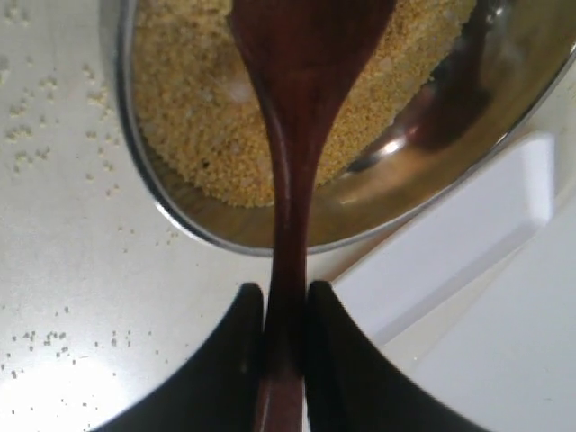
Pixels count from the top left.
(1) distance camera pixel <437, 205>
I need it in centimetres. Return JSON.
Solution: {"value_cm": 30.4}
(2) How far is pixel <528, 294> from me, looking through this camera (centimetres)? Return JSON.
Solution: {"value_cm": 49.3}
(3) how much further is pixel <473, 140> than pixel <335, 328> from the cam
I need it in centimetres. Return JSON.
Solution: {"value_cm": 6.8}
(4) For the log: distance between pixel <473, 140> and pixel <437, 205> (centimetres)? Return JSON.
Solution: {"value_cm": 15.1}
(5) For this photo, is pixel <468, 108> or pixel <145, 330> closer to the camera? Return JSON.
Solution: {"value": "pixel <468, 108>"}
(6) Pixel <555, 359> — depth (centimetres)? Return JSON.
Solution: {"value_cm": 47.2}
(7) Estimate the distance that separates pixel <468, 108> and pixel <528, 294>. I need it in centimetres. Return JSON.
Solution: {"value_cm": 41.4}
